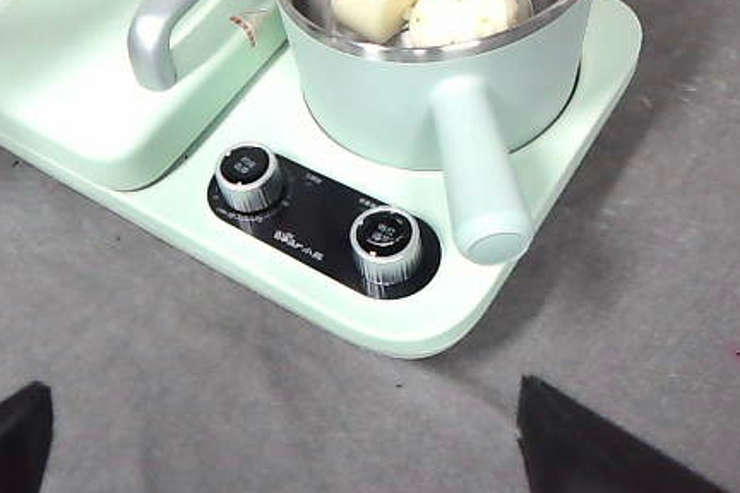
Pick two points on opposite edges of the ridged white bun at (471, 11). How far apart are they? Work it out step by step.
Actual span ~ 5.0 cm
Opposite edges: (407, 27), (514, 2)
Span in pixels = sqrt((514 - 407)**2 + (27 - 2)**2) = 110 px
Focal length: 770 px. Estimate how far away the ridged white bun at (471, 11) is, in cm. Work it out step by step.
Depth = focal length * actual span / span in pixels = 770 * 5.0 / 110 = 35.0 cm
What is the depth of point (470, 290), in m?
0.36
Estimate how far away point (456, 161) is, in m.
0.33
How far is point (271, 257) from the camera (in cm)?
38.8
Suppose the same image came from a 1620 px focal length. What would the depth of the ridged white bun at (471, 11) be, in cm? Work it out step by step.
Depth = focal length * actual span / span in pixels = 1620 * 5.0 / 110 = 73.6 cm
